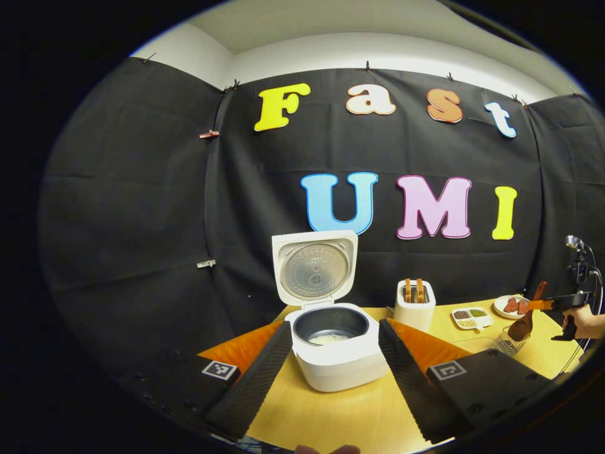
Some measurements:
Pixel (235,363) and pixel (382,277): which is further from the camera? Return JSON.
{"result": "pixel (382,277)"}
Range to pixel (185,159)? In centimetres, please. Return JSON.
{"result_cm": 82.2}
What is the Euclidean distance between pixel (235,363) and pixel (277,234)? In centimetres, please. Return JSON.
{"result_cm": 84.6}
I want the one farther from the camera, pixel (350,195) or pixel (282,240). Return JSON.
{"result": "pixel (350,195)"}
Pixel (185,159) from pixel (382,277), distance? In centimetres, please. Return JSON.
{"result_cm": 112.2}
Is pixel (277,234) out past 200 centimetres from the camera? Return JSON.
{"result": false}
